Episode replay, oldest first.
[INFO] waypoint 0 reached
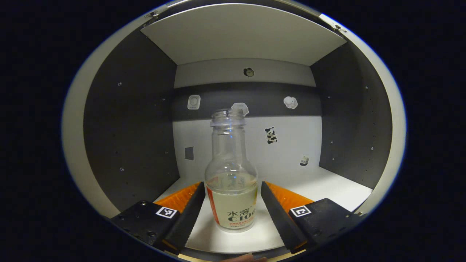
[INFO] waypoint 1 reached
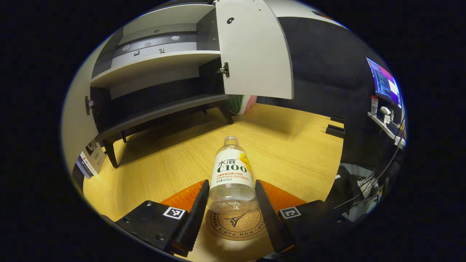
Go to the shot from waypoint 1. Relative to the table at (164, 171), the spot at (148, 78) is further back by 155 millimetres.
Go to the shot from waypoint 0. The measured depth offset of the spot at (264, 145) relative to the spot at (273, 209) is 240 millimetres.
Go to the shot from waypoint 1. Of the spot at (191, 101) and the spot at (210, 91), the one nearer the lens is the spot at (191, 101).
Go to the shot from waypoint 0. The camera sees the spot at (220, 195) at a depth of 104 millimetres.
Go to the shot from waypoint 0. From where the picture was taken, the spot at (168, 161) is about 279 millimetres away.
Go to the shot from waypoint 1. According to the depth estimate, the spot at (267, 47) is 197 millimetres from the camera.
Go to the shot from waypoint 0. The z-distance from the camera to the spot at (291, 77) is 313 millimetres.
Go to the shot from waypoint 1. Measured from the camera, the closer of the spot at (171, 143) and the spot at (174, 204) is the spot at (174, 204).
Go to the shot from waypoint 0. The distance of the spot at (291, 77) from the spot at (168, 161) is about 484 millimetres.
